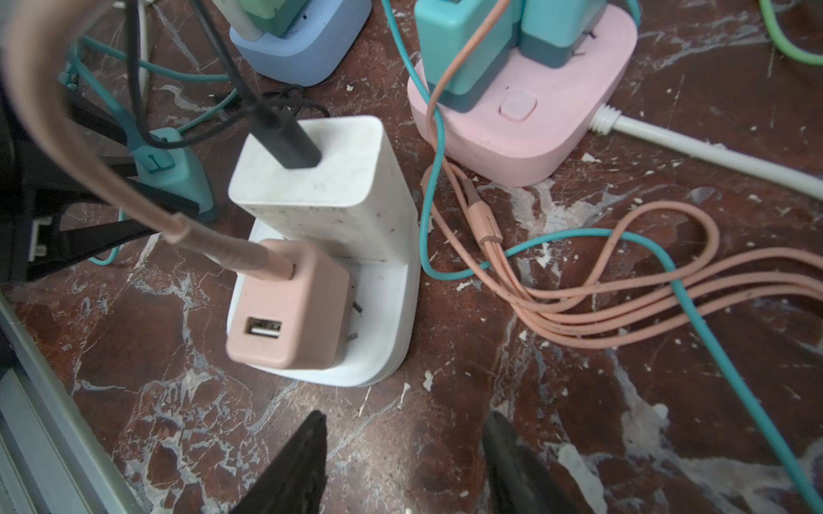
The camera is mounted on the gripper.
(1) On the screen, which way vertically is the grubby white cube charger @ (x=341, y=206) from the teal plug @ (x=558, y=24)? Up or down?
Solution: Down.
(2) Assuming the gripper stays put, which way should the teal plug @ (x=558, y=24) be moved to align with it? Answer left or right.
Solution: Left.
(3) Does the grubby white cube charger @ (x=341, y=206) have to shift right to be in line with the gripper, which stays put? Write 1 for yes and 0 for no.
Solution: 1
